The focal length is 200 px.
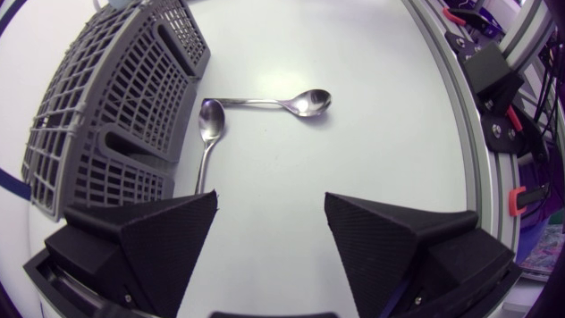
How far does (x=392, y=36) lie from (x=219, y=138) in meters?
0.254

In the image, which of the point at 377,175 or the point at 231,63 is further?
the point at 231,63

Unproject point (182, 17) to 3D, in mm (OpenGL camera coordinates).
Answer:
(-99, 141, -148)

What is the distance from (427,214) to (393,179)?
119mm

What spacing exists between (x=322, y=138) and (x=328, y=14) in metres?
0.190

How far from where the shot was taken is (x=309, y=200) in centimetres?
16.2

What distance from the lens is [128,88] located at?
0.117 m

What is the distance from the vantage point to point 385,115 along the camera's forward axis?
0.177 m

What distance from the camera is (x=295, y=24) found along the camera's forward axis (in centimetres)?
22.1

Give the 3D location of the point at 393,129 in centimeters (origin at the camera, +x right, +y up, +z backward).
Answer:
(10.7, 2.7, -17.3)

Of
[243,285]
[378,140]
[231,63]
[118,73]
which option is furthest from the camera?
[231,63]

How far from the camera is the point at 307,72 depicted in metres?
0.197

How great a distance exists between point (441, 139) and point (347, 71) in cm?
12.6

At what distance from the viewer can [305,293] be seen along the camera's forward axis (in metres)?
0.141

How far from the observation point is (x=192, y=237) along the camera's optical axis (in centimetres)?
8.0

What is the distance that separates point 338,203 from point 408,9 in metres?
0.354

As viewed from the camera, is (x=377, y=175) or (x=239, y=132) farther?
(x=239, y=132)

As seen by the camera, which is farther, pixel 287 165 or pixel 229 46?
pixel 229 46

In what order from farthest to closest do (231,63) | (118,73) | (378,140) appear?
(231,63), (378,140), (118,73)

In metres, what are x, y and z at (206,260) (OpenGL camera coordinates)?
(-0.065, -0.090, -0.154)

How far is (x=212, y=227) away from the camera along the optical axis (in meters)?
0.162

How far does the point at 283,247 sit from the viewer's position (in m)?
0.153

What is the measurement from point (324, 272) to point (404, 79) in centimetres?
21.2
